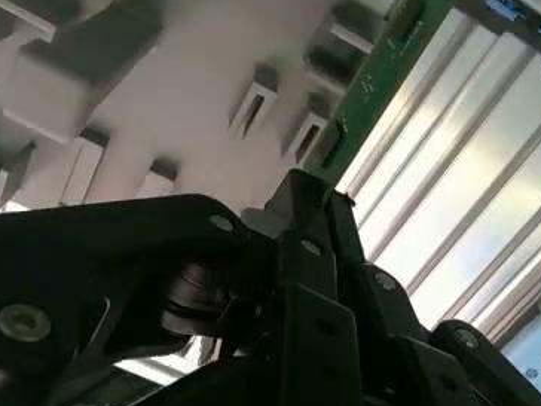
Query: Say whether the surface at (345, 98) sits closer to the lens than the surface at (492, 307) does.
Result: yes
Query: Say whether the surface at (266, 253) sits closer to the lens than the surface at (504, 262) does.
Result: yes
